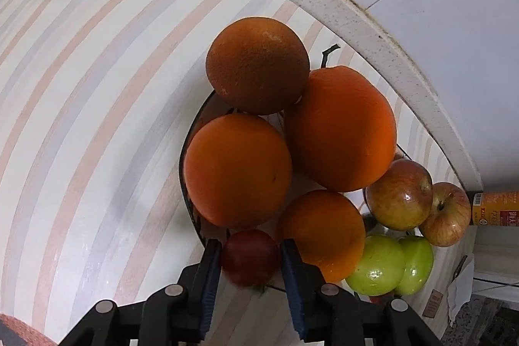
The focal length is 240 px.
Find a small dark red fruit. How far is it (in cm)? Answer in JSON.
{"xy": [250, 257], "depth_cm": 11.3}
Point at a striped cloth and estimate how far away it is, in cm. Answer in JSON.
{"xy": [55, 115], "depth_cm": 12.3}
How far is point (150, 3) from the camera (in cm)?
14.6
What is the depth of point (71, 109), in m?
0.128
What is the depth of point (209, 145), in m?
0.105
